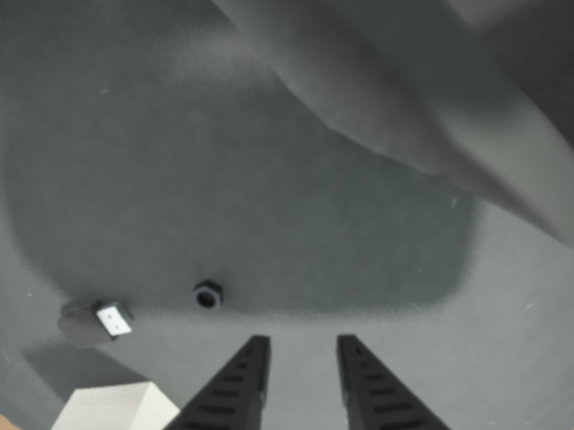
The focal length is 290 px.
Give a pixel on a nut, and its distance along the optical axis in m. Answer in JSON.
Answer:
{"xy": [204, 301], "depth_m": 0.097}

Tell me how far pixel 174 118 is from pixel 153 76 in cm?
1.6

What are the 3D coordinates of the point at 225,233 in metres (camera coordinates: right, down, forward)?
(-0.020, 0.006, 0.091)

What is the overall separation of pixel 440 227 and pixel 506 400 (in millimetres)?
144

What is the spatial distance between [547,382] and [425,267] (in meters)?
0.16

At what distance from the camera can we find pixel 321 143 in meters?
0.08

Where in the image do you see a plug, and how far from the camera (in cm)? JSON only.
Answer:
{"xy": [94, 323], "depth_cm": 9.6}

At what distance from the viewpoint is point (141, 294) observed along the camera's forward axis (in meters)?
0.10

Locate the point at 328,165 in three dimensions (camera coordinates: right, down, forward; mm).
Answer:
(12, -15, 84)

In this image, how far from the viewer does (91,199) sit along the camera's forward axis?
0.09 metres

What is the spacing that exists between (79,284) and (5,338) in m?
0.12

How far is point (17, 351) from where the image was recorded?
0.12 m

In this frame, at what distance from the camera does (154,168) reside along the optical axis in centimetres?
8.5

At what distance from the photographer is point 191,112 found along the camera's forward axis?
80mm

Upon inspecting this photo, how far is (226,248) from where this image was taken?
93mm

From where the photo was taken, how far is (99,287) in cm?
10.0
